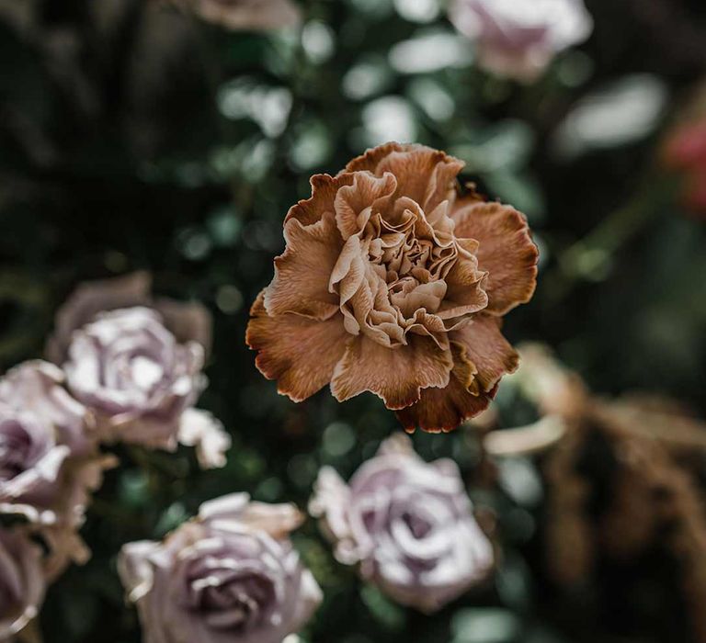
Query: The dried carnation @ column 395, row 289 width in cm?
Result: around 6.1 cm
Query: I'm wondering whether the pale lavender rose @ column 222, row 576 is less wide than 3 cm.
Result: nope
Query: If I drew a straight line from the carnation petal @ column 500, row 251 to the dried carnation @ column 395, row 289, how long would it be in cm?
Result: around 2.9 cm
